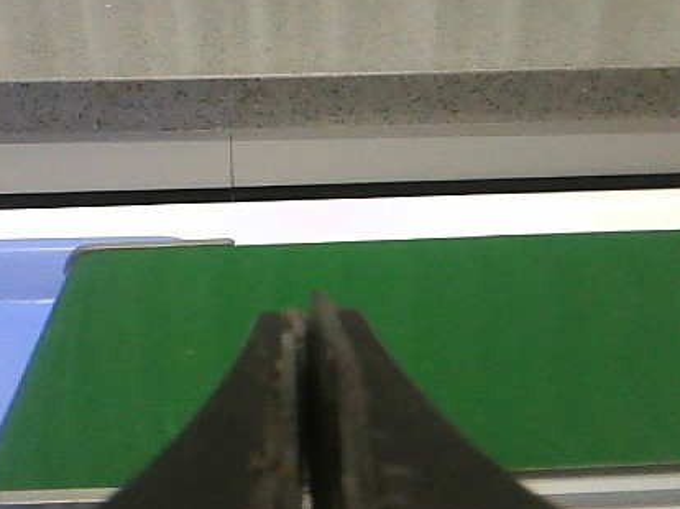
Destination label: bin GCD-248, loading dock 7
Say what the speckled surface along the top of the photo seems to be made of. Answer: Stone or terrazzo-like tile
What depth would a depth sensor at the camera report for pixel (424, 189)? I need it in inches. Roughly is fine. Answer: 24 inches
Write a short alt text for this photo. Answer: A blurred gripper points toward an empty green surface that looks like a conveyor belt, with a speckled floor behind it.
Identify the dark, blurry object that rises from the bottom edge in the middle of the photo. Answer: It appears to be the robot's own gripper, out of focus close to the camera.
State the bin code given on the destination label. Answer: The bin code is GCD-248.
